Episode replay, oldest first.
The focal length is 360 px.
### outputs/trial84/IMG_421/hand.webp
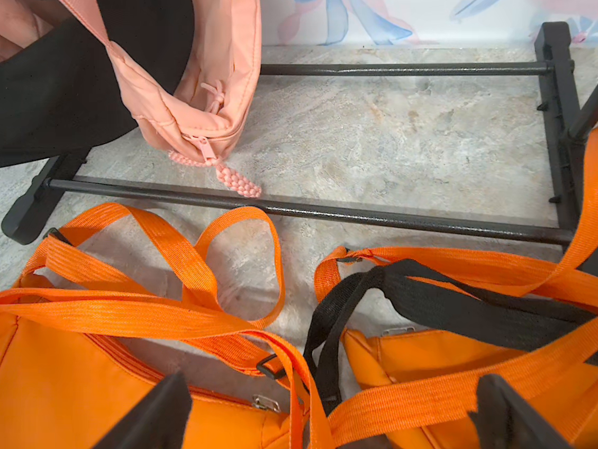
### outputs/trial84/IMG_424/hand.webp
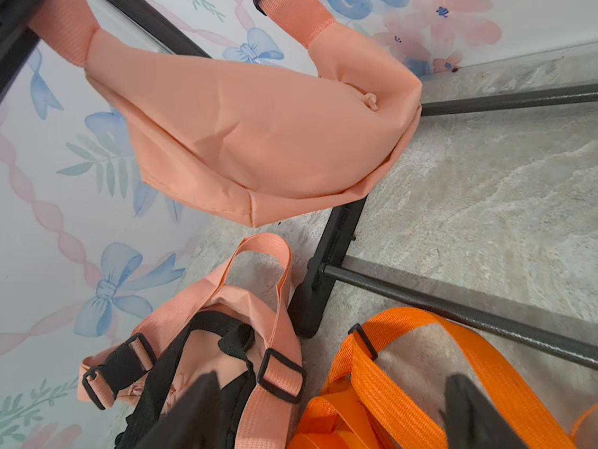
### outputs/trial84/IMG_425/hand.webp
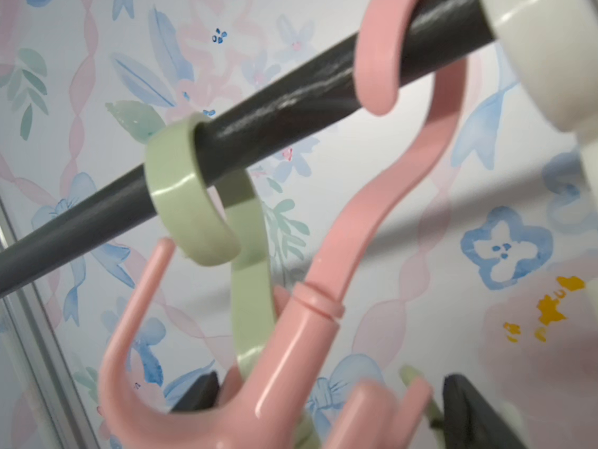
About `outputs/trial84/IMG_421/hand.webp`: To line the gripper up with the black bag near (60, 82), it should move 23.9 cm left and 3.0 cm up.
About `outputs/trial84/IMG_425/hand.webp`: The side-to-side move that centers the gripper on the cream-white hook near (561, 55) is 4.0 cm right.
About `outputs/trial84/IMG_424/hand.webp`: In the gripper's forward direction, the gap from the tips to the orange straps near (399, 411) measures 9.5 cm.
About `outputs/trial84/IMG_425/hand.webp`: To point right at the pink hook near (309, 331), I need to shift 0.7 cm left and 2.9 cm up.
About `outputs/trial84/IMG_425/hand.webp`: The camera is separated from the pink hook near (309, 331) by 7.6 cm.
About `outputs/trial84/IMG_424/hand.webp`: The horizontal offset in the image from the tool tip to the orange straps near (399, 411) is 4.2 cm right.
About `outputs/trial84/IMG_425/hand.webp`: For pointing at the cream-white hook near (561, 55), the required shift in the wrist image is up.
